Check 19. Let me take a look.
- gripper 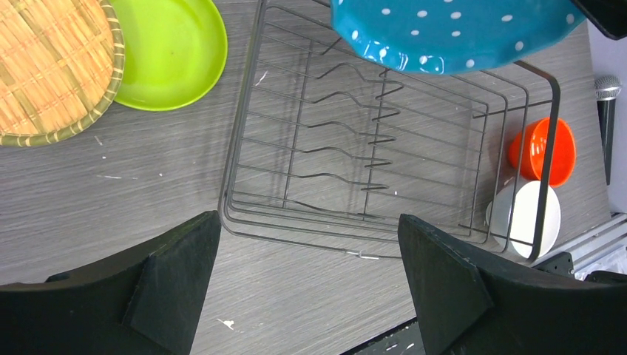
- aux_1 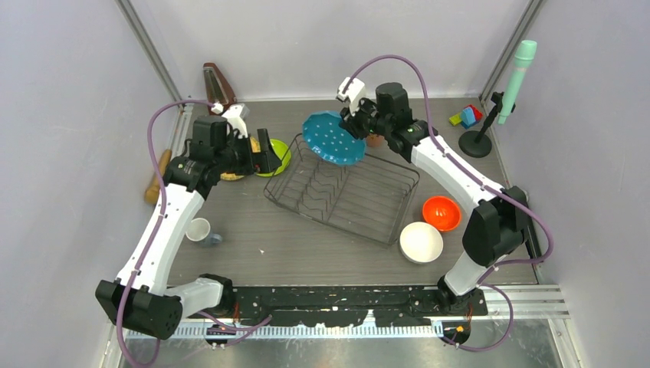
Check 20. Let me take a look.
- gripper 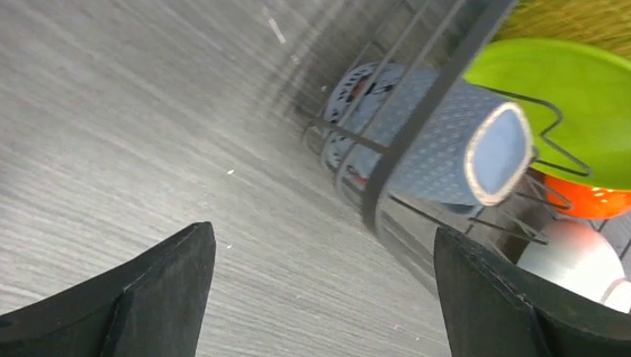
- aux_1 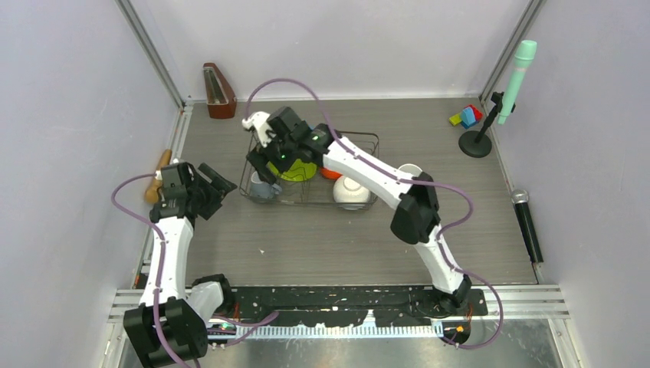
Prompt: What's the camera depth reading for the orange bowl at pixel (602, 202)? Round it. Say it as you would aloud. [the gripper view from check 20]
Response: thirty-eight centimetres

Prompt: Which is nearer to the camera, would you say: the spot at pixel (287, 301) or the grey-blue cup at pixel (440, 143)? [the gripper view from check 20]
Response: the grey-blue cup at pixel (440, 143)

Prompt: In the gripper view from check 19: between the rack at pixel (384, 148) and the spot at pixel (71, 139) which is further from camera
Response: the rack at pixel (384, 148)

